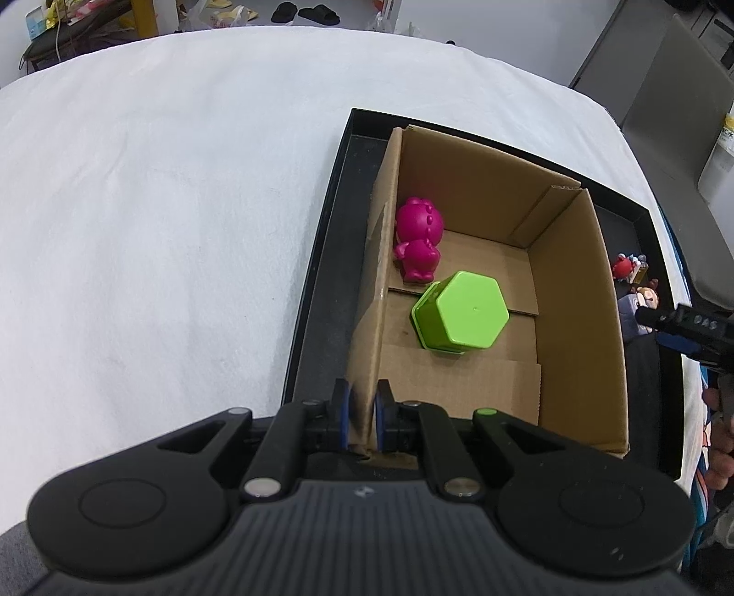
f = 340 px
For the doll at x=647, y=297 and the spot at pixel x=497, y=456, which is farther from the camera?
doll at x=647, y=297
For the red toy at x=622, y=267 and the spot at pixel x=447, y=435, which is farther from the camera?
red toy at x=622, y=267
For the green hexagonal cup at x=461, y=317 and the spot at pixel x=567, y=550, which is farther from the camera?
green hexagonal cup at x=461, y=317
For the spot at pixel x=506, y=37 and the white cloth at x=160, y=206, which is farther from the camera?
spot at pixel x=506, y=37
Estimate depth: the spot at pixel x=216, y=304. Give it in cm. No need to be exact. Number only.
24
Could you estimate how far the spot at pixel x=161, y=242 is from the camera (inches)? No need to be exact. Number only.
10
